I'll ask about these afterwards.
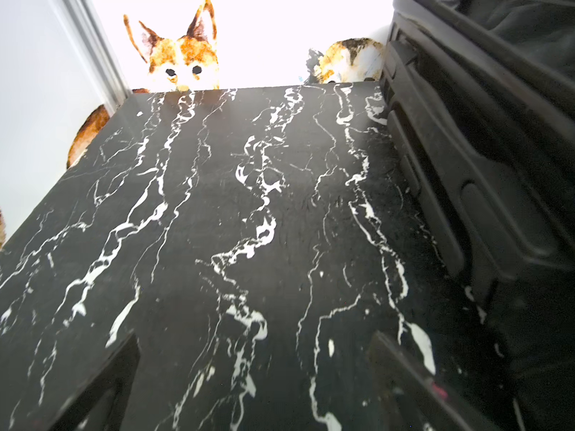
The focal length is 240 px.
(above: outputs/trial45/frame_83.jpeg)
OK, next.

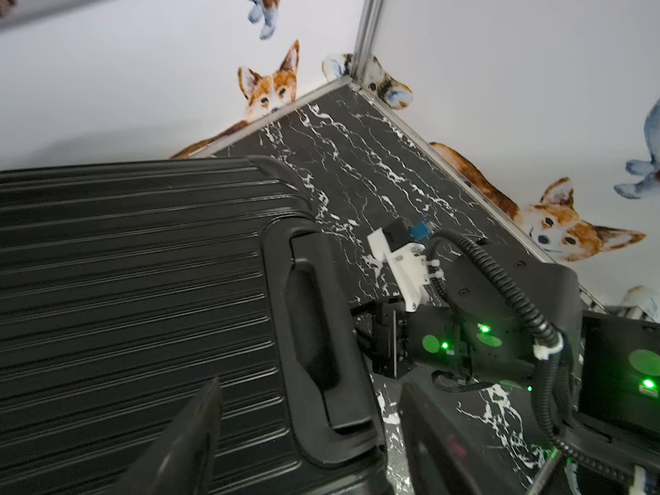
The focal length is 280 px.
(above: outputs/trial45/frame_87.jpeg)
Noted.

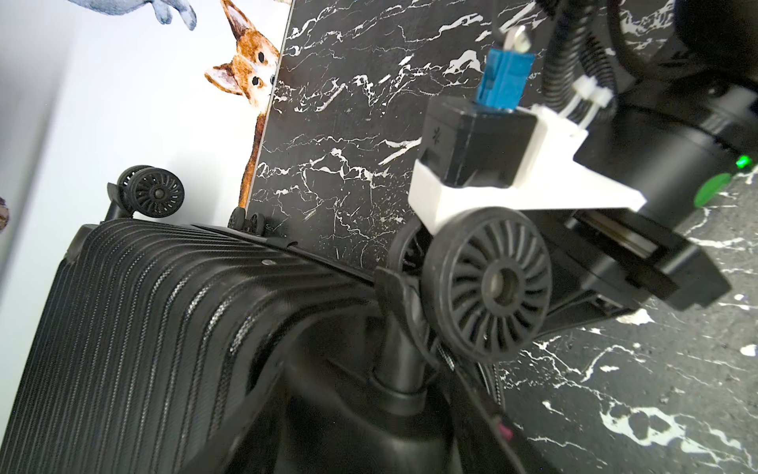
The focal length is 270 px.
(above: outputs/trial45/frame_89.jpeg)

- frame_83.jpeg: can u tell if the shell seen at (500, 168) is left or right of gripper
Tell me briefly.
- For the shell seen at (500, 168), it's right.
